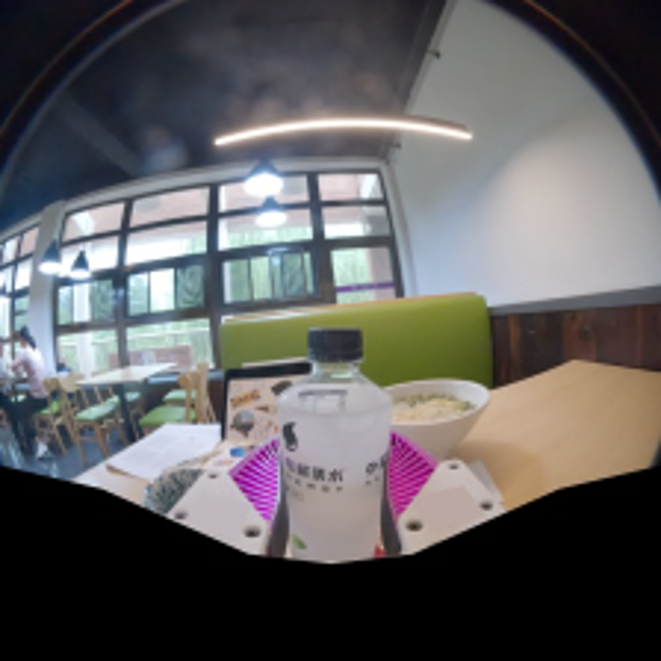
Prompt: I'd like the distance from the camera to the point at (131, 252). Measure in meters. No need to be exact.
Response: 2.47 m

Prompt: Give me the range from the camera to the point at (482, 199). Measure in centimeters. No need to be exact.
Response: 123 cm

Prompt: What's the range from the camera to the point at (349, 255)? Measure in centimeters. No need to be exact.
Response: 307 cm

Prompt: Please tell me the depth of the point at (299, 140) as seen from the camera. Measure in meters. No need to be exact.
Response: 2.43 m

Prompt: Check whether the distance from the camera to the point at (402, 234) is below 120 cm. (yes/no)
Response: no

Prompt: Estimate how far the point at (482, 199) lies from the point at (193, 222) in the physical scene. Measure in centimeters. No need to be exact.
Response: 311 cm

